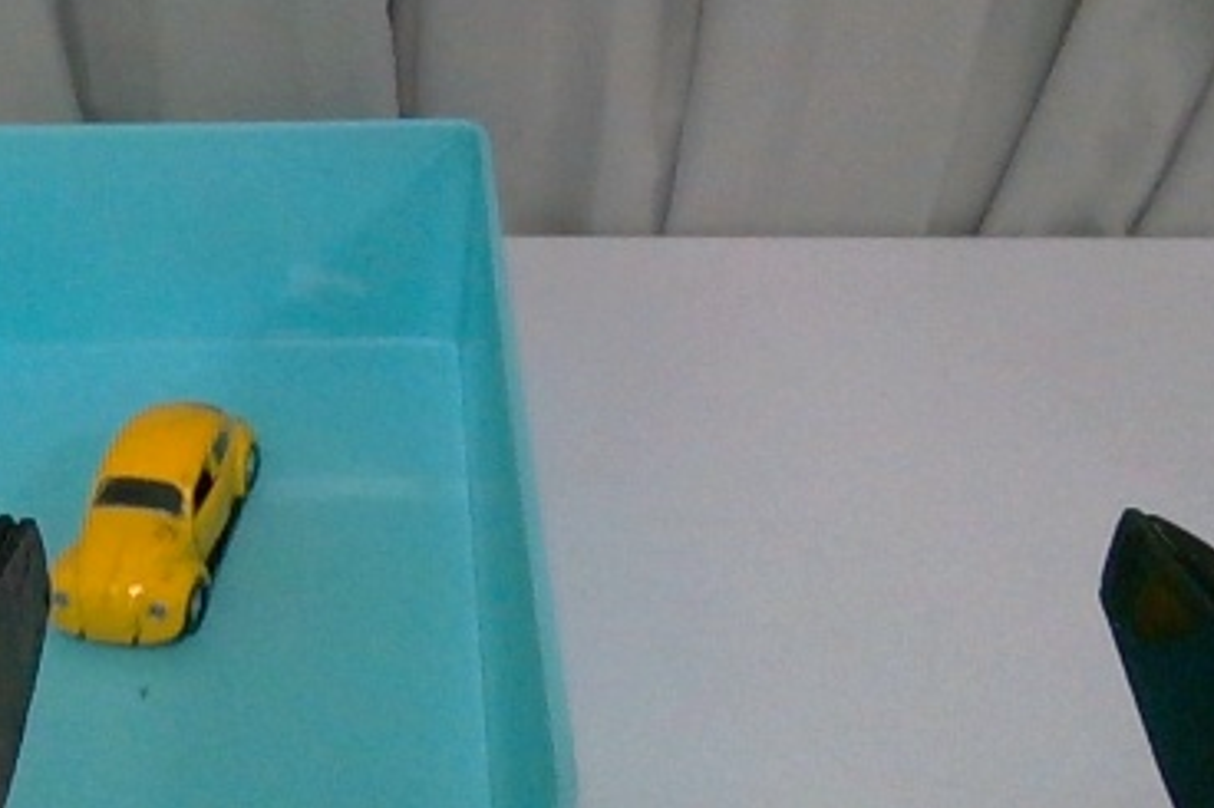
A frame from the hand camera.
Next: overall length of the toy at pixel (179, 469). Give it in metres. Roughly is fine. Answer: ~0.08m
